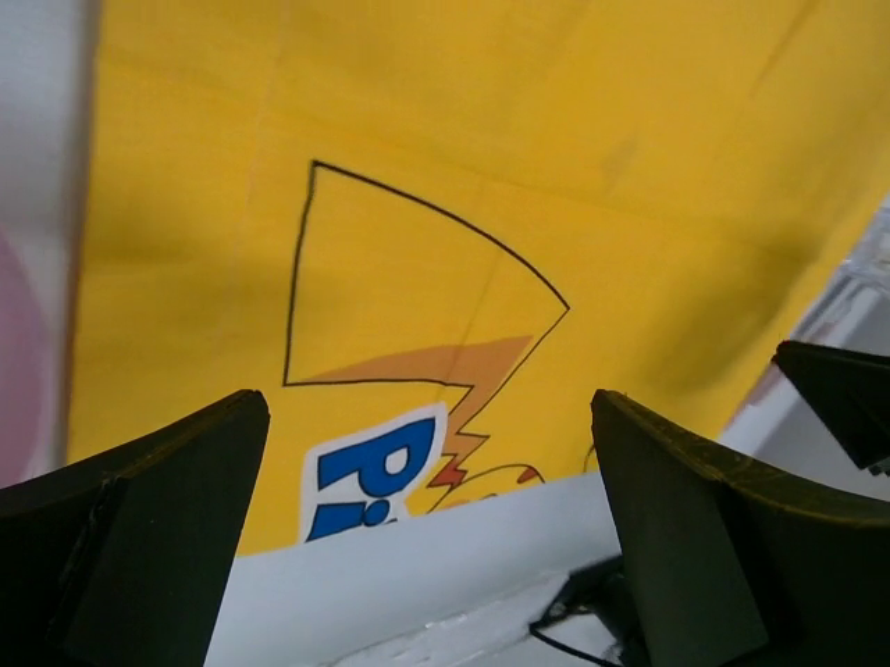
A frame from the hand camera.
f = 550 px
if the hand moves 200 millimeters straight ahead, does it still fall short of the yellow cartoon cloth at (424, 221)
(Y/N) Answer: N
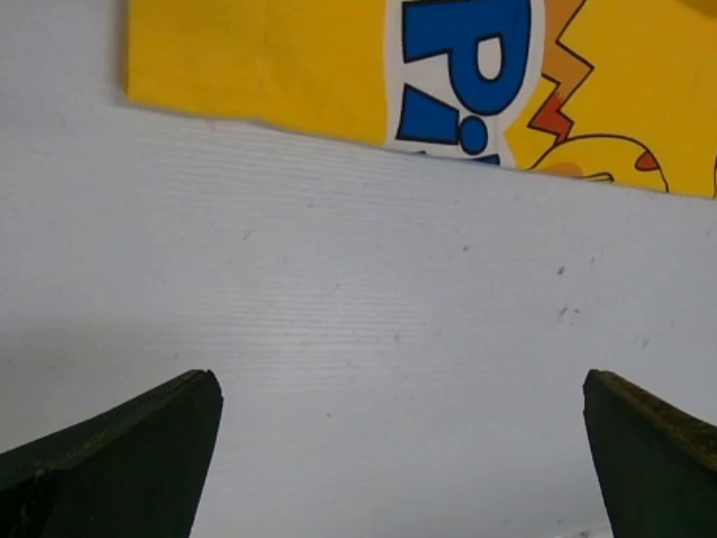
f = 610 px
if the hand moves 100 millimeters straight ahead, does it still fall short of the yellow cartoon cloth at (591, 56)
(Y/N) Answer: Y
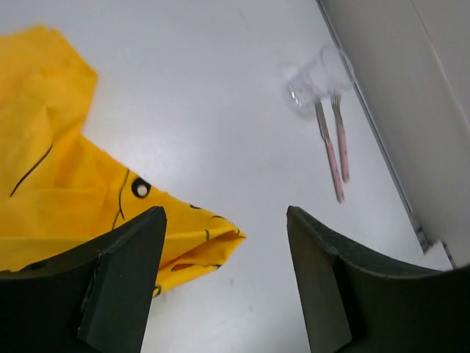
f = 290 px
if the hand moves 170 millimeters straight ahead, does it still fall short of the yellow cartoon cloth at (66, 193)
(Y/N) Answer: N
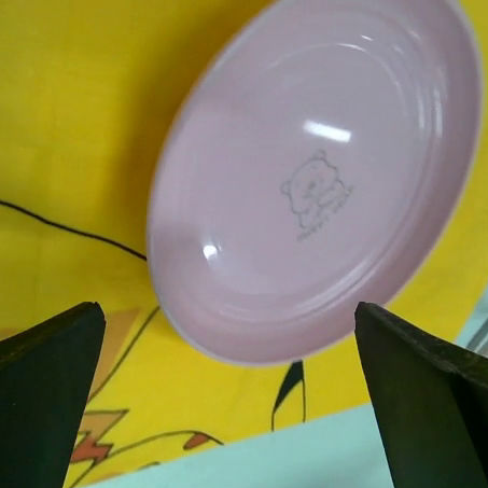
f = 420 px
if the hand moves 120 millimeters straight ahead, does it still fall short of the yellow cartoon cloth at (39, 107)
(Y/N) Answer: N
